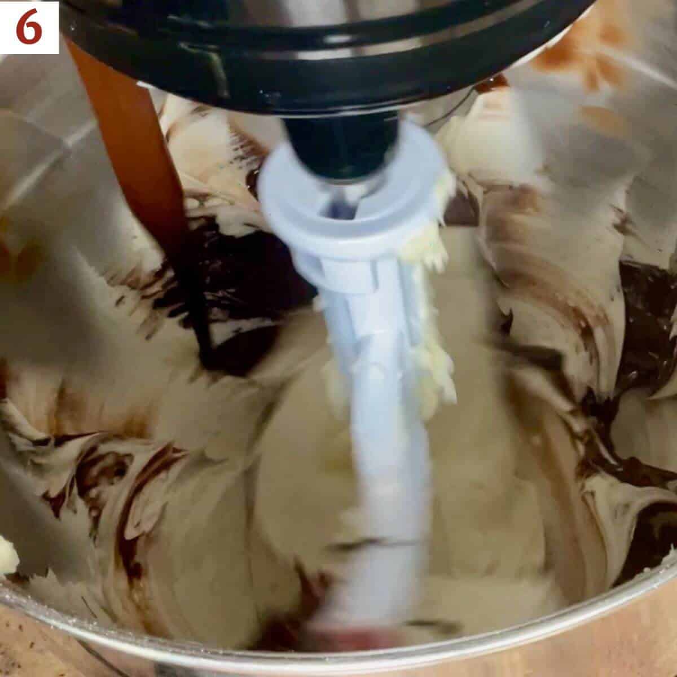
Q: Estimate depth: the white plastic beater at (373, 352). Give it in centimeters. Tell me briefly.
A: Close to 39.9 cm.
